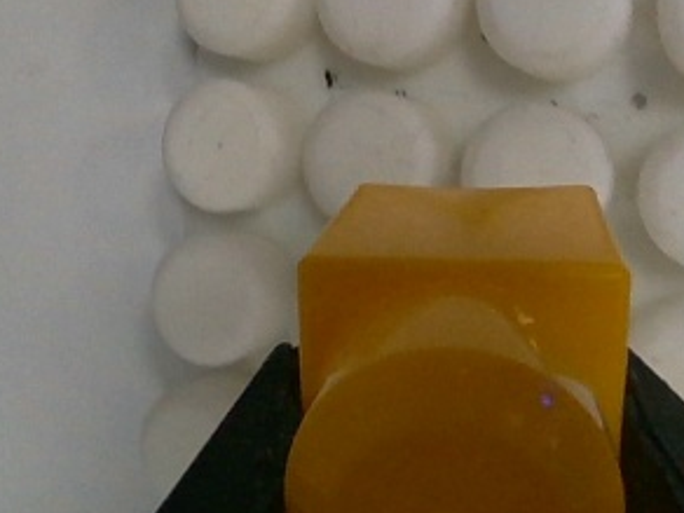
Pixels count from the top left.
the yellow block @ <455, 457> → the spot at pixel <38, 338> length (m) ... 0.176
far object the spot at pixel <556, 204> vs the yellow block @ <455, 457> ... spot at pixel <556, 204>
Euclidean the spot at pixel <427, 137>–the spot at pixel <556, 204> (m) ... 0.078
